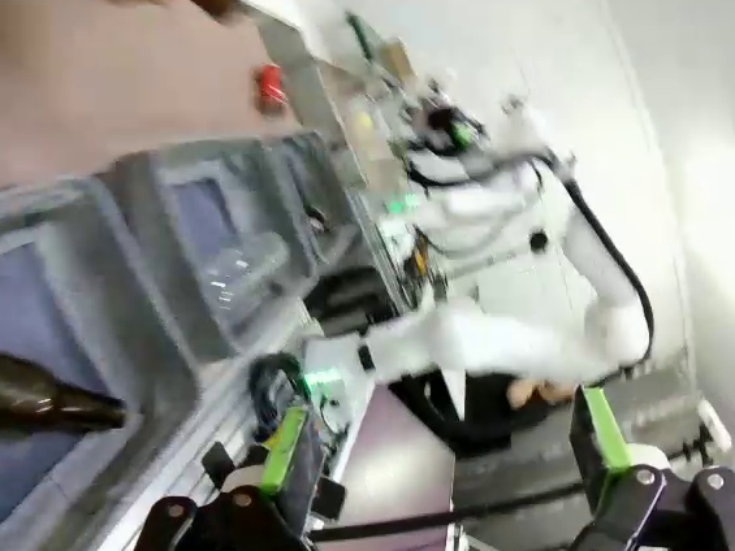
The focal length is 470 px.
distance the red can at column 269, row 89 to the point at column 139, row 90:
15.0 inches
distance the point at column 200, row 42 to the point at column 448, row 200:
58.3 inches
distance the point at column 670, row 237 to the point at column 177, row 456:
150.1 inches
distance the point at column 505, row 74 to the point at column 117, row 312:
129.6 inches
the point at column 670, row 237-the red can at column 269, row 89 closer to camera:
the red can at column 269, row 89
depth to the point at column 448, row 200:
81.3 inches
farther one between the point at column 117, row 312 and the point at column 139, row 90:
the point at column 139, row 90
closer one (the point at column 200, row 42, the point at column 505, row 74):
the point at column 200, row 42
